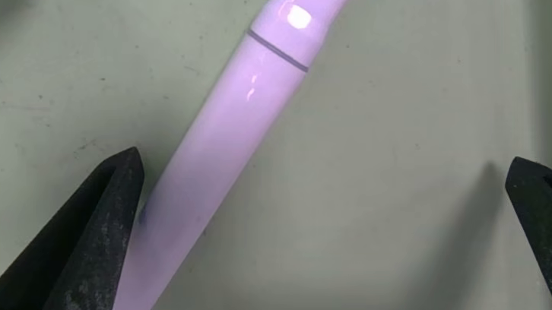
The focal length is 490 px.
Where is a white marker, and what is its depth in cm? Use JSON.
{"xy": [255, 83], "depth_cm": 10.7}
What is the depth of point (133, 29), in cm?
11.6
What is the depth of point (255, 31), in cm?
10.6
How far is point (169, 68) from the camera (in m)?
0.12
